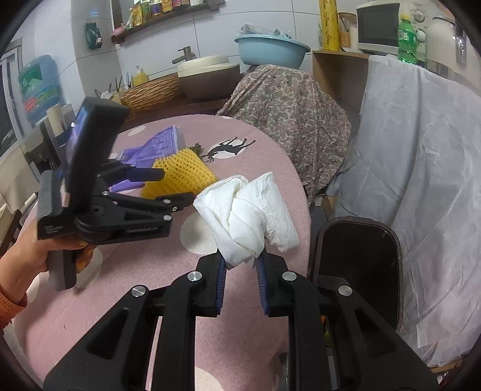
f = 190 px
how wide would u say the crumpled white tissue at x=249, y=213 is About 5 cm.
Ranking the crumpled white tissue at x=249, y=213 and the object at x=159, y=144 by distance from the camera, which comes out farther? The object at x=159, y=144.
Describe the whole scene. A room that looks like a kitchen has a table with a pinkish cover, on which there are yellow and purple cloths. A black gripper holds a crumpled white piece of paper or tissue over the table, while a hand at the left holds another black device. Behind the table are a basin, bottles and a patterned cloth, with pale sheeting hanging on the right.
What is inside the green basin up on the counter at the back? The basin is light blue, not green.
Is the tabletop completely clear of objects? No, there are cloths and other things lying on it.
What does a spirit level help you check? It helps you check whether a surface is perfectly horizontal or vertical.
